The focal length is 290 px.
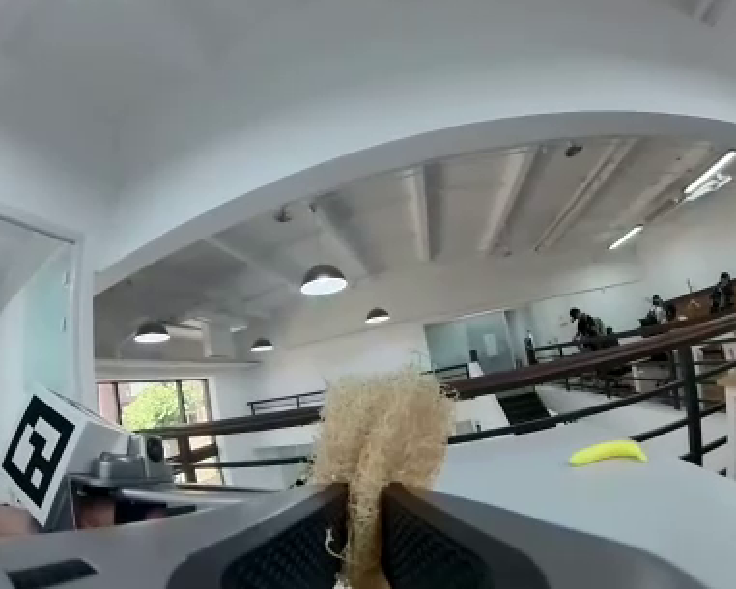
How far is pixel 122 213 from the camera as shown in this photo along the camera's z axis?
1.899m

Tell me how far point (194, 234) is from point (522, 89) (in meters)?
2.170

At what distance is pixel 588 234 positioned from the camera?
5.096 m

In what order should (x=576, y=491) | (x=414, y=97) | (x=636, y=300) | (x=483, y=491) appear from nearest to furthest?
(x=576, y=491)
(x=483, y=491)
(x=414, y=97)
(x=636, y=300)

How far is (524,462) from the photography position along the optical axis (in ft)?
2.268

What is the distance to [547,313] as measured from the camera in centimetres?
520.9

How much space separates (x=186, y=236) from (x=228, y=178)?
499 millimetres

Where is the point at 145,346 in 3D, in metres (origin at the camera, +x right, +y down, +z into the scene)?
(-4.106, 0.835, 4.582)

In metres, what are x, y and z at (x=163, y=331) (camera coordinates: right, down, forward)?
(-3.163, 0.478, 3.960)

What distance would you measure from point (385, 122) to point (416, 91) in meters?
0.283

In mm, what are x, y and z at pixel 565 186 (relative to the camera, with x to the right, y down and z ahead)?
(3332, -1952, 4418)

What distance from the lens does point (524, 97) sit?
1.377 metres

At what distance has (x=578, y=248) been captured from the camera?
5159mm

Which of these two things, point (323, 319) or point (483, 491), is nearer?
point (483, 491)

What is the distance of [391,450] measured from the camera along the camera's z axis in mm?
101

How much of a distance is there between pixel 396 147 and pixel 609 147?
13.376 ft

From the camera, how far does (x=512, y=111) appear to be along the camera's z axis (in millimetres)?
1367

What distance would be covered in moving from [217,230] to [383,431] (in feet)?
6.782

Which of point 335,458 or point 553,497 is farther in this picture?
point 553,497

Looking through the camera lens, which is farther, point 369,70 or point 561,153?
point 561,153

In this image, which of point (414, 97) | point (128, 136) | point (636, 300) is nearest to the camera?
point (414, 97)

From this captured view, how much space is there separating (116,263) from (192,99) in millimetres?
1347

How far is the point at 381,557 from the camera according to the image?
3.29 inches
